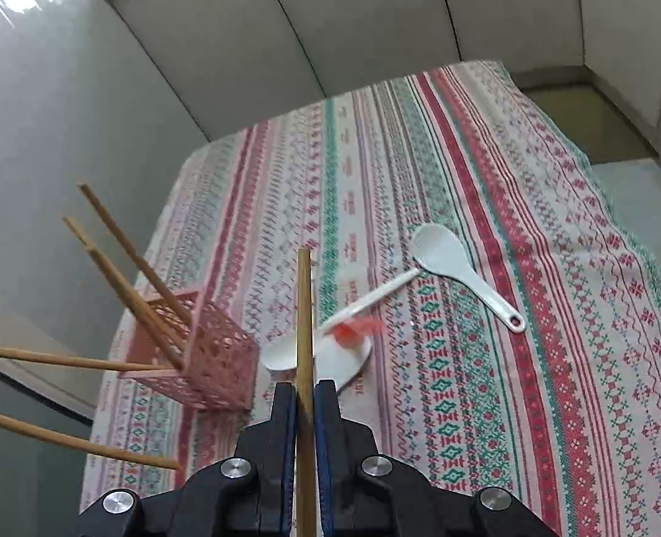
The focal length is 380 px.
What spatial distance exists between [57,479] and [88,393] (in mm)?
138

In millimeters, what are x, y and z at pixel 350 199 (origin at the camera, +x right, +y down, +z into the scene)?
(25, -82, 455)

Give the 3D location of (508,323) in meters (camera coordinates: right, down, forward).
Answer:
(0.148, 0.043, 0.289)

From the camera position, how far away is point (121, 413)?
37.2cm

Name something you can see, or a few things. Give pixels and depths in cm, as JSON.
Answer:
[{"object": "basket", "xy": [206, 356], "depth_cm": 28.1}]

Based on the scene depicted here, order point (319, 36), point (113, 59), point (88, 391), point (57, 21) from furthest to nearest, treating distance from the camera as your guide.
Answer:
point (319, 36) → point (113, 59) → point (57, 21) → point (88, 391)

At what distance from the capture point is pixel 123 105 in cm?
79.1

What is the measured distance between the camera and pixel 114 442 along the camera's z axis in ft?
1.15

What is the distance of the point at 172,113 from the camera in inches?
38.80

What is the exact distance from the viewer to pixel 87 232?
0.65 m

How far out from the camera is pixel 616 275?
10.62 inches

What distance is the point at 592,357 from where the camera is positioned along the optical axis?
0.25 meters

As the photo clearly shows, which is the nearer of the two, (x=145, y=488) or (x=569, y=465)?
(x=569, y=465)

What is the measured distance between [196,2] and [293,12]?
0.26 m

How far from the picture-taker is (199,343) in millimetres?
276

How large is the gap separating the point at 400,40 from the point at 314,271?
81.7 centimetres

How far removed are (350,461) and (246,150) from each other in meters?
0.61

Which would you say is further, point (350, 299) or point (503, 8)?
point (503, 8)
